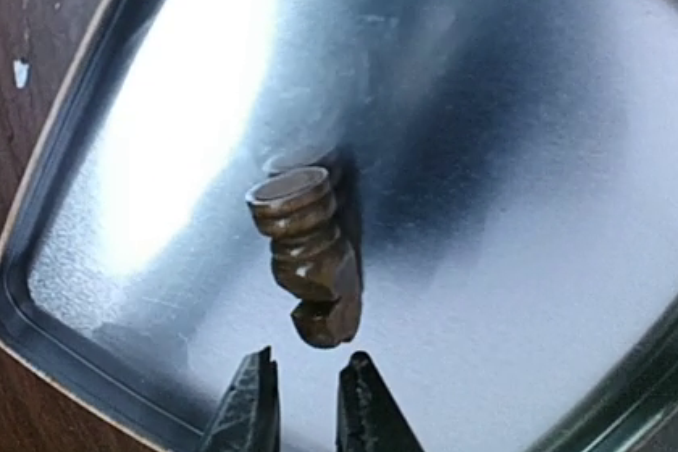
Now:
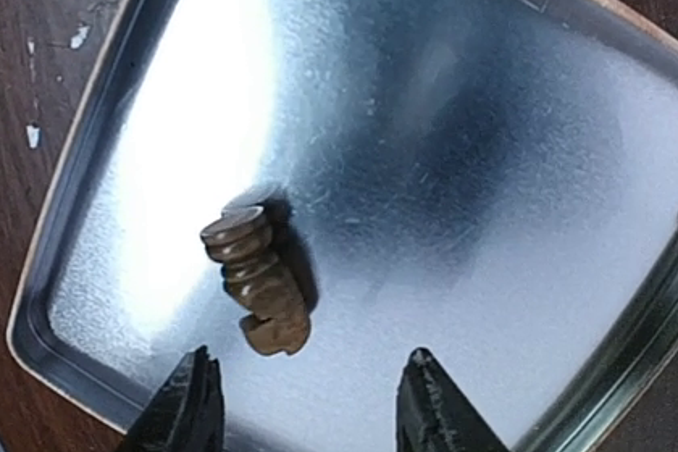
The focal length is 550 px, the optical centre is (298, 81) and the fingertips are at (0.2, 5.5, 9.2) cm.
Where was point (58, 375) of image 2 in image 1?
[38, 352]
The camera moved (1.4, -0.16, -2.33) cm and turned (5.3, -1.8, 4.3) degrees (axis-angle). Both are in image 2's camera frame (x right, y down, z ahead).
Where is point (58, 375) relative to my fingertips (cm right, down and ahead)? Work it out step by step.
Match in image 1: (38, 352)
Lens distortion: too large to triangulate
Estimated depth ≈ 13.9 cm
Right of the camera ≈ -7.2 cm
Down from the camera ≈ 8.9 cm
Offset = (right, down, depth) − fingertips = (-7.2, 8.9, 13.9) − (0.2, 5.5, 9.2) = (-7.4, 3.4, 4.7) cm
Is that point where the fingertips would close? no
